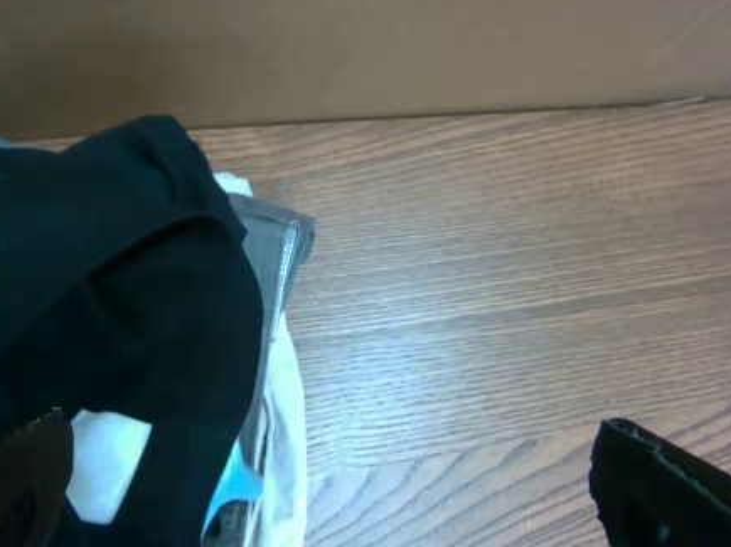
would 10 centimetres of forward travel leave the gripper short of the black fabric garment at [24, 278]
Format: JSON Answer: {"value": false}
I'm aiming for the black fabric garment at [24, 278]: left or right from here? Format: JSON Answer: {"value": "left"}
